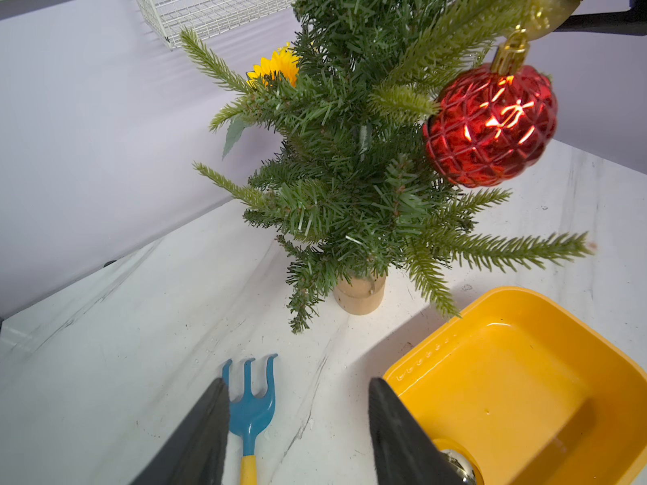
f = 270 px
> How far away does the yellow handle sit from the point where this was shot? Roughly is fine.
Approximately 30 cm.
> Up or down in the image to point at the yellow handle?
Down.
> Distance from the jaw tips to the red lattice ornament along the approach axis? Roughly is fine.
Approximately 6 cm.
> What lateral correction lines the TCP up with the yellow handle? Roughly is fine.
Left by 6 cm.
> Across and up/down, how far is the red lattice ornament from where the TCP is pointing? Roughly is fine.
Right by 8 cm, then up by 7 cm.
